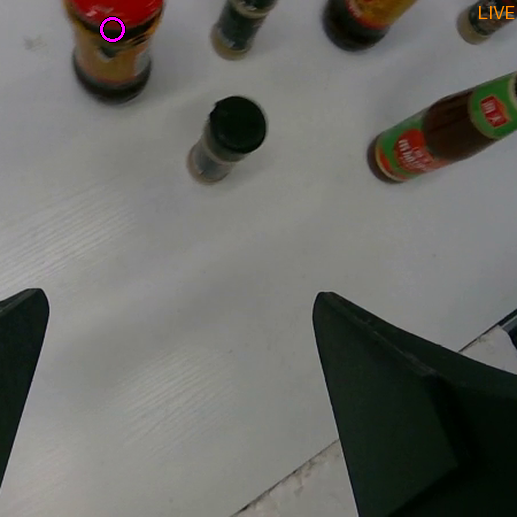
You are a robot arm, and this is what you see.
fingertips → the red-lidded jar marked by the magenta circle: 20 cm
